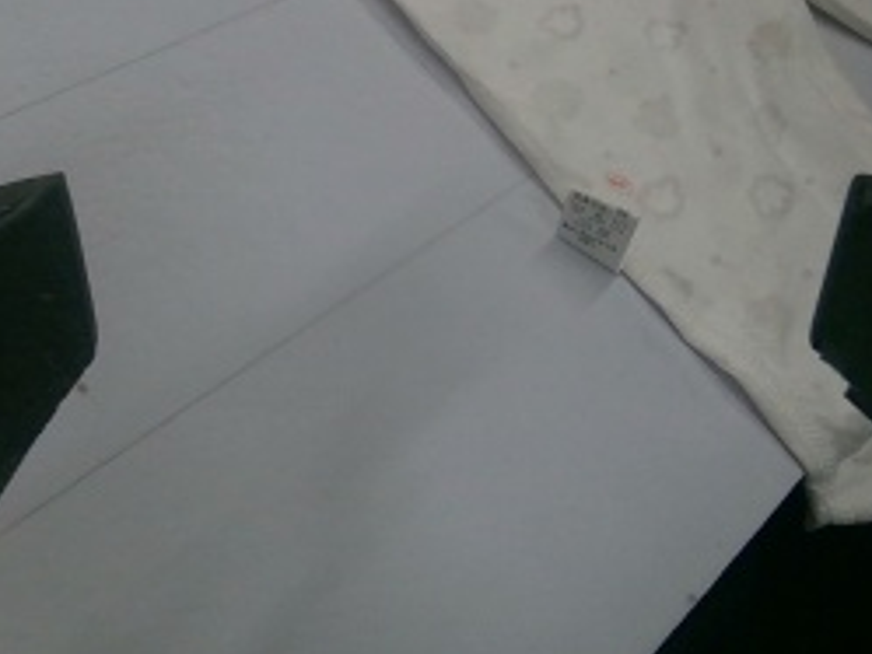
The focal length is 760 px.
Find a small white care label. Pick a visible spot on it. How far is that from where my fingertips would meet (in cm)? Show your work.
Where the fingertips would meet: pixel (432, 240), depth: about 10.8 cm
Small white care label: pixel (597, 229), depth: about 20.2 cm
Ahead = object depth - fingertip depth = 20.2 - 10.8 = 9.4 cm
Right of the fingertips: about 4.8 cm
Down from the fingertips: about -0.7 cm
Straight-line distance = sqrt(ahead^2 + right^2 + down^2) = sqrt(9.4^2 + 4.8^2 + (-0.7)^2) = 10.6 cm
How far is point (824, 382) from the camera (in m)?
0.20
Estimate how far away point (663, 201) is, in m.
0.22
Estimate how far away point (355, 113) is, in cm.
21.9
